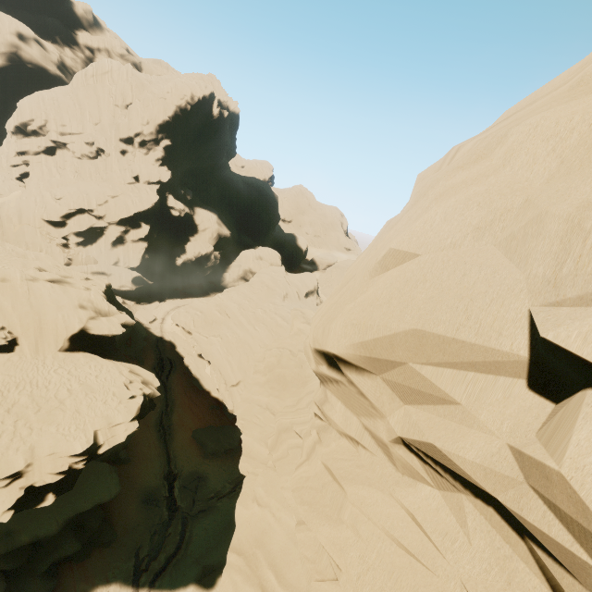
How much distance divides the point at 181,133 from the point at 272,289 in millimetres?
39297

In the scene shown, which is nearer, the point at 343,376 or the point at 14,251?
the point at 343,376

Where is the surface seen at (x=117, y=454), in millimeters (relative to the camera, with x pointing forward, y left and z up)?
(31828, 19147, -17058)

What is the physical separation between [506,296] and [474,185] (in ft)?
5.89

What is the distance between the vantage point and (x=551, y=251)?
9.67 ft

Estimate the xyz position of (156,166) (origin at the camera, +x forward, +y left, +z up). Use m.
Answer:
(61.06, 28.72, 26.62)

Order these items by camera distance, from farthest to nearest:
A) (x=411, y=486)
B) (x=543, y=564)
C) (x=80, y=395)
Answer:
(x=80, y=395) → (x=411, y=486) → (x=543, y=564)

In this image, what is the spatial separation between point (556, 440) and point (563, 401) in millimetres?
411

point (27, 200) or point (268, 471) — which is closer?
point (268, 471)

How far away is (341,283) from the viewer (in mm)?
7000

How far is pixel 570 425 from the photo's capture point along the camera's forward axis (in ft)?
8.79

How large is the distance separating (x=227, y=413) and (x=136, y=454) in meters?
11.4

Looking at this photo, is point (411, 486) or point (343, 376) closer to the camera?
point (411, 486)

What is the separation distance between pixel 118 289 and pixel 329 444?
5748 cm

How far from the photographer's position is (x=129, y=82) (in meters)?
62.9

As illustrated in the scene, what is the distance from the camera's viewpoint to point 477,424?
12.1ft

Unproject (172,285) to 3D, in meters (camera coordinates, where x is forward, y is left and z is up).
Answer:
(64.12, 26.75, 2.30)

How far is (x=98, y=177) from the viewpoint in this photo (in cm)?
5997

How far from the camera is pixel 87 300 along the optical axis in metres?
25.9

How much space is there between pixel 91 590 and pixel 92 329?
20.1 m

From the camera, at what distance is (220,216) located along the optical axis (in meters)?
72.9

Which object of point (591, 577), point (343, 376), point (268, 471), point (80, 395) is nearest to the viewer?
point (591, 577)

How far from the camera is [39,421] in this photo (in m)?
16.2
